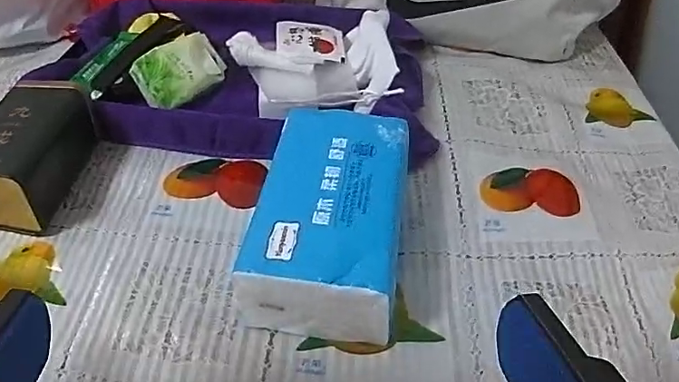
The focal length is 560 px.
To bring the blue tissue pack horizontally closer to the small green tissue packet seen at (174,73), is moving it rightward in the image the wrong way?
yes
Suppose a tracker confused the two and placed the blue tissue pack at the small green tissue packet seen at (174,73)'s location. In the image, is its error toward the left or right?
left
In a depth visualization where nearer surfaces are drawn brighter, which would appear brighter, the blue tissue pack or the small green tissue packet seen at (174,73)?
the blue tissue pack
